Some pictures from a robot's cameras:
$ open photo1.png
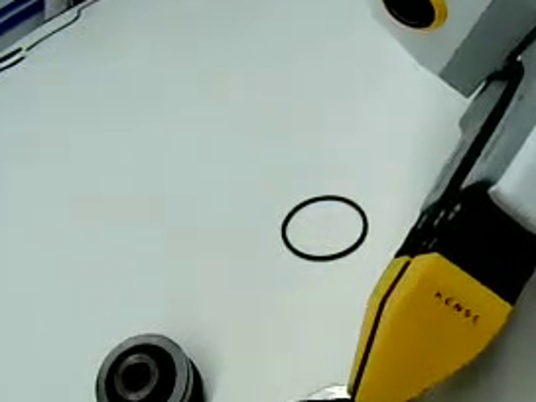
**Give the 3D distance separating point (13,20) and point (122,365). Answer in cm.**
The distance is about 254.7 cm.

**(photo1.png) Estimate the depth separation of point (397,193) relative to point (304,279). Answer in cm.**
Something like 3.0 cm.

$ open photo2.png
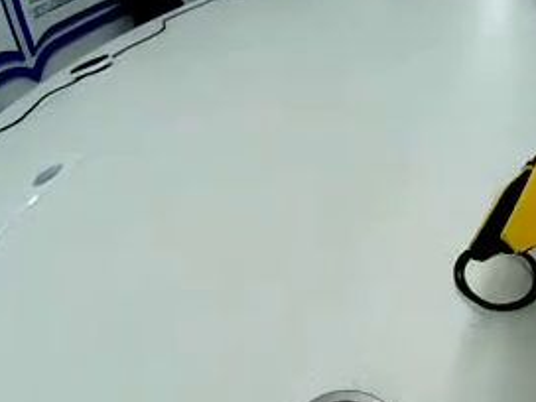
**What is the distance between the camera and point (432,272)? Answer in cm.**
19.7 cm, roughly.

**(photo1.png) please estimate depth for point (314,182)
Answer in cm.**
23.7 cm, roughly.

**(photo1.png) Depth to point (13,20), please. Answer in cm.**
Estimated at 192.1 cm.

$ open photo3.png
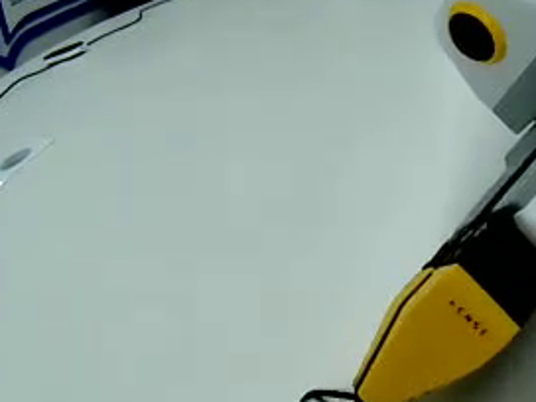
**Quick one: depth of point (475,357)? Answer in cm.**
Roughly 9.5 cm from the viewpoint.

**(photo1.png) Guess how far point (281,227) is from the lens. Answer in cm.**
21.5 cm, roughly.

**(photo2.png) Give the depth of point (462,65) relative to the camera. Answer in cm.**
That's 39.7 cm.

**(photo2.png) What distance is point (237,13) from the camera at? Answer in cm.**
Somewhere near 89.2 cm.

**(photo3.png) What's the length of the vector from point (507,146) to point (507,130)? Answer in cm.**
I'd say 2.5 cm.

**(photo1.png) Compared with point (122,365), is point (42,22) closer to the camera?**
nope

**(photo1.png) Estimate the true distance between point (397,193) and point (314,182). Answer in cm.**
Somewhere around 4.8 cm.

